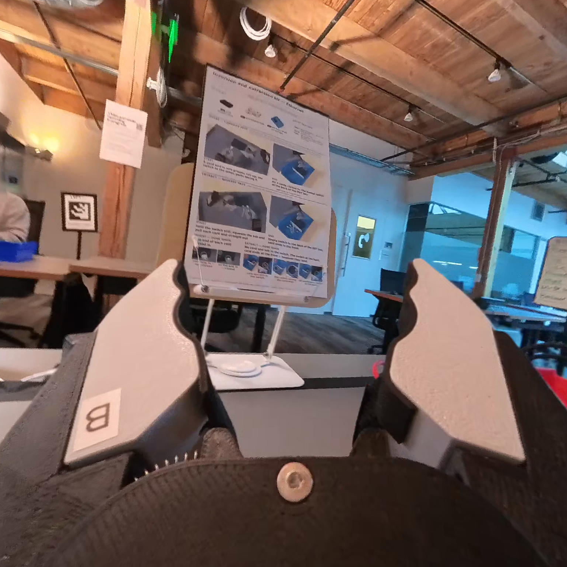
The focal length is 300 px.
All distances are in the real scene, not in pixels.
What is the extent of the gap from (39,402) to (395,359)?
0.08m

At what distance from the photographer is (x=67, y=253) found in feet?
14.89

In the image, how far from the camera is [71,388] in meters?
0.07

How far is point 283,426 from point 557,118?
5301 mm

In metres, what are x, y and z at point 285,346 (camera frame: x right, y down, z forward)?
(0.026, 0.676, 3.236)

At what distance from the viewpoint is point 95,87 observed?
4968 mm

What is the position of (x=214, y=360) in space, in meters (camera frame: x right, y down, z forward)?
(-0.138, 0.152, 0.607)

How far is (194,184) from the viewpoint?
522 mm

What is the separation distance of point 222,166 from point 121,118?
7.795ft

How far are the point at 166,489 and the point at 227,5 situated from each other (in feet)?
14.13

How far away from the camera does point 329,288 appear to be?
2.021ft

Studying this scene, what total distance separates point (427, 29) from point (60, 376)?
13.559ft

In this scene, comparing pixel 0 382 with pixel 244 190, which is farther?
pixel 244 190

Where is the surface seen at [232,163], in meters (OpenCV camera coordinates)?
(-0.095, -0.227, 0.559)

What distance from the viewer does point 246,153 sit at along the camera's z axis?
575 millimetres

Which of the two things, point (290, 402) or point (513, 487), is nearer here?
point (513, 487)

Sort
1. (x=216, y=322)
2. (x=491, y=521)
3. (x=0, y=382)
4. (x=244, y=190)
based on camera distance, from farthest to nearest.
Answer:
1. (x=216, y=322)
2. (x=244, y=190)
3. (x=0, y=382)
4. (x=491, y=521)

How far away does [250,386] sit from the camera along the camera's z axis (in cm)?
52.2

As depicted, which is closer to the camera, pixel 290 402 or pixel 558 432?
pixel 558 432

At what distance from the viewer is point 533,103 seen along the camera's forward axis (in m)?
3.67

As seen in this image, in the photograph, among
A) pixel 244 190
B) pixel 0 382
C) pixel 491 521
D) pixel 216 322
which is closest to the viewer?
pixel 491 521

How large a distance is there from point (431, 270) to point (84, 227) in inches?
115.26

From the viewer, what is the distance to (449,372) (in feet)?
0.23
